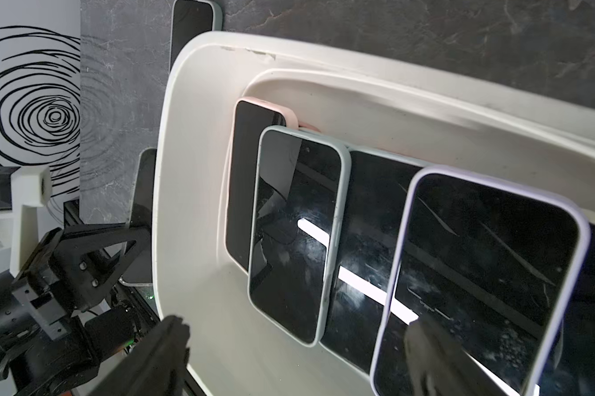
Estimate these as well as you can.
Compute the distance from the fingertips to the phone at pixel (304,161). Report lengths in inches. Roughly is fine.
Estimated at 5 inches.
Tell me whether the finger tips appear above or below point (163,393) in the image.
In the image, the finger tips are above point (163,393).
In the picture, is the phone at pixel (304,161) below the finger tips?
No.
